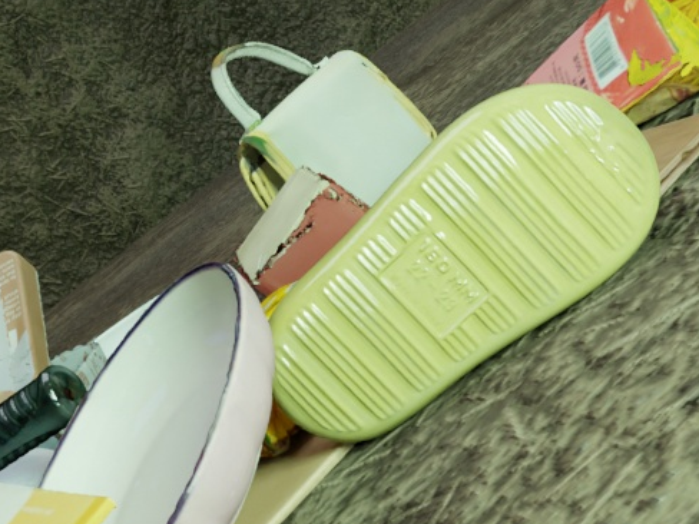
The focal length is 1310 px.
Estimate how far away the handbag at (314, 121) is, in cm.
104.2
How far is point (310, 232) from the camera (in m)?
0.82
